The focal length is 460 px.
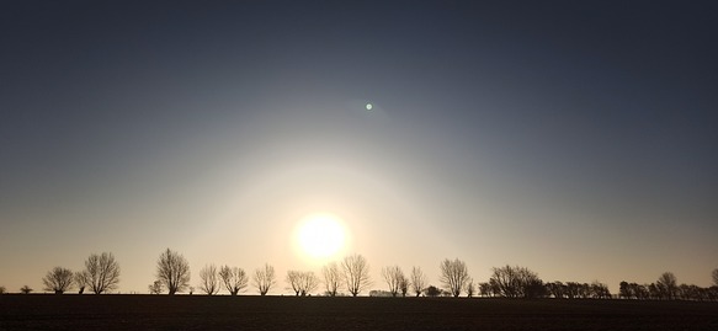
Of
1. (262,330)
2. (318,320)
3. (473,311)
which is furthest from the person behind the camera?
(473,311)

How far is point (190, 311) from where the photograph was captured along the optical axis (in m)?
64.0

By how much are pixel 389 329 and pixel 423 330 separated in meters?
3.62

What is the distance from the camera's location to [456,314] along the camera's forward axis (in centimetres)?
7028

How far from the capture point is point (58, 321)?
160ft

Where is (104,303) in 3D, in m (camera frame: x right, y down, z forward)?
(-41.78, 22.64, 73.43)

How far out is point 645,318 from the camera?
228ft

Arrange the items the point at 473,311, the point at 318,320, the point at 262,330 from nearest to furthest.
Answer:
the point at 262,330
the point at 318,320
the point at 473,311

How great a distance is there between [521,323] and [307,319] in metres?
27.5

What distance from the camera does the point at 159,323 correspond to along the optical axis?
5067 centimetres

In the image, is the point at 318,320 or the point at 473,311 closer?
the point at 318,320

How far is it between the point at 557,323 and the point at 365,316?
2512 centimetres

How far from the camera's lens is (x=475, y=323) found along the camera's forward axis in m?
57.9

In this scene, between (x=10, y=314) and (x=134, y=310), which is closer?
(x=10, y=314)

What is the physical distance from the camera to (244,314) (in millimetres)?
62683

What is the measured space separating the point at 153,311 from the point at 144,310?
7.36 ft

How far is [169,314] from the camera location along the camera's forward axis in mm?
59683

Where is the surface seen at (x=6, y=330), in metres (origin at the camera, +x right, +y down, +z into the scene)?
(-33.01, 15.48, 41.68)

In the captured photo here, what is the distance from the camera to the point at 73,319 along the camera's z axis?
5150 centimetres

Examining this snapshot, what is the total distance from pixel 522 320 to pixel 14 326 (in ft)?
195

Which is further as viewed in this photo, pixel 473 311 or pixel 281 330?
pixel 473 311

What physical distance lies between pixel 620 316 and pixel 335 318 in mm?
44521

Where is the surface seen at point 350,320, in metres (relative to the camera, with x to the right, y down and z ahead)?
(-1.14, 19.88, 58.28)
